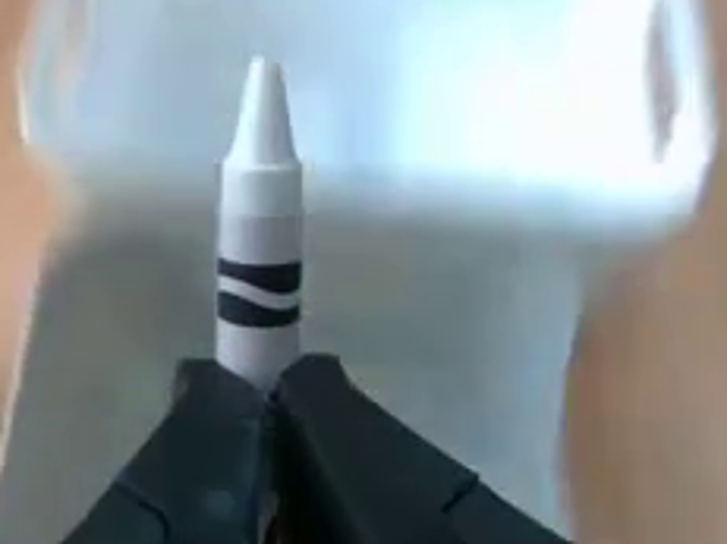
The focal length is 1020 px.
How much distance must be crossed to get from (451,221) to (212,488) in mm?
211

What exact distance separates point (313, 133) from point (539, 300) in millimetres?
81

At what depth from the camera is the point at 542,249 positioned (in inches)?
11.41

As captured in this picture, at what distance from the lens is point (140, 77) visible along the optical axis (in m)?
0.308

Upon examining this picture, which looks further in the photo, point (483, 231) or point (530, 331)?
point (530, 331)

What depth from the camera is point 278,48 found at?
32.5 cm

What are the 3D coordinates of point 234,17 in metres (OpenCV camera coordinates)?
(-0.043, -0.084, 0.333)

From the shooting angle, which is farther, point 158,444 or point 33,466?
point 33,466

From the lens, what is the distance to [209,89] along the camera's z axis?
1.011ft

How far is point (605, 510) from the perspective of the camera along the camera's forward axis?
32.8 cm

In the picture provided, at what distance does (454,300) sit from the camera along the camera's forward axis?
0.304 metres

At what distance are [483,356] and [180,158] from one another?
0.375 feet

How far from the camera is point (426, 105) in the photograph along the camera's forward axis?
31.1 cm

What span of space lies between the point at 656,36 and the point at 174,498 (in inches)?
11.64

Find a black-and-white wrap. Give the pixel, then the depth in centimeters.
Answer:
(253, 227), 10.1 centimeters

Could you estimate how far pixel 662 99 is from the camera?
315 millimetres

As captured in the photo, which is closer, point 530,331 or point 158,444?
point 158,444

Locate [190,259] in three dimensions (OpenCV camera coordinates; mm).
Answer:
(-49, -4, 286)
